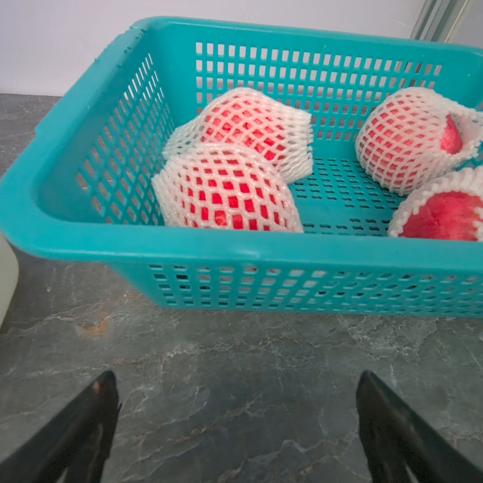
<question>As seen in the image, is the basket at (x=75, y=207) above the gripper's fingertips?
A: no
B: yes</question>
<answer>B</answer>
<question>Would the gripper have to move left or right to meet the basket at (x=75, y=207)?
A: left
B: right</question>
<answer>A</answer>
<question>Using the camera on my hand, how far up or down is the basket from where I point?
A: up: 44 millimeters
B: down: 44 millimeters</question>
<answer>A</answer>
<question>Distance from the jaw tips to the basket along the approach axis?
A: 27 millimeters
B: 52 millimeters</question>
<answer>B</answer>
